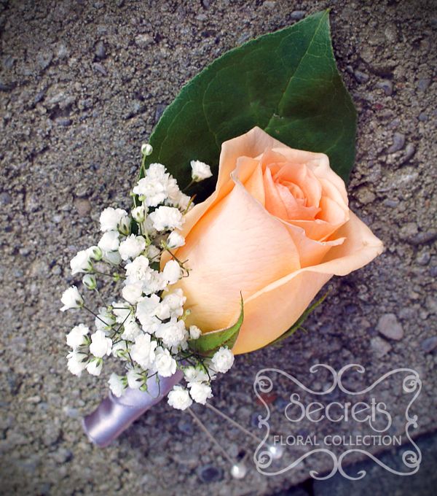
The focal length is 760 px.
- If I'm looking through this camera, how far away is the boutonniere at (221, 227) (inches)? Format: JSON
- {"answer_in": 6.5}
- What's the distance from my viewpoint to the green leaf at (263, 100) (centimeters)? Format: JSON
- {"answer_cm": 18.8}
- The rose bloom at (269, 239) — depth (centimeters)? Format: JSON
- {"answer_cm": 15.9}
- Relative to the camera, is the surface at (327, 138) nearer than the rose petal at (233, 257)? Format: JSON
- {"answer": false}
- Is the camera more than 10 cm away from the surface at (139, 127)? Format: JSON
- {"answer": true}
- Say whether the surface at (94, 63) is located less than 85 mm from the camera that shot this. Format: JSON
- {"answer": false}
